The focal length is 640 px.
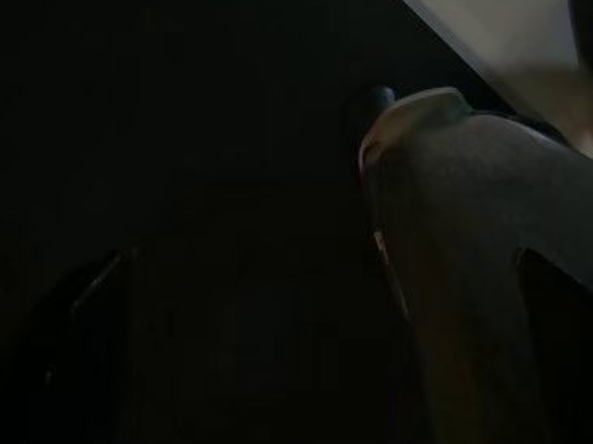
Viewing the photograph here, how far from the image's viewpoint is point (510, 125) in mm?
207

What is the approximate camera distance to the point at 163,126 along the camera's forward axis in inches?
21.82

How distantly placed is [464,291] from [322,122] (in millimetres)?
441

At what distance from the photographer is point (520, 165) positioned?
6.62 inches

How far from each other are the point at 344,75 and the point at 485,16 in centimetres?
13.2

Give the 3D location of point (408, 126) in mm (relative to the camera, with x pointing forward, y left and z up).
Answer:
(259, -45, 38)

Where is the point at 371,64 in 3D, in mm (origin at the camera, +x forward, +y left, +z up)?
(549, -64, 135)

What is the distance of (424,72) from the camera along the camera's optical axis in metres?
0.55

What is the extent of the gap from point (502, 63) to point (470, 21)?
46 mm

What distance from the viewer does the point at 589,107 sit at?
571 mm

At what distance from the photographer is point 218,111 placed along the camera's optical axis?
552 mm

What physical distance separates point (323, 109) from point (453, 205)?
0.41 meters

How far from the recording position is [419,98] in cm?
28.6

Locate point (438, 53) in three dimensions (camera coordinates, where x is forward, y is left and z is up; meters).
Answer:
(0.552, -0.123, 0.146)

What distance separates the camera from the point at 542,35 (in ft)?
1.82

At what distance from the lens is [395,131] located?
0.871 ft
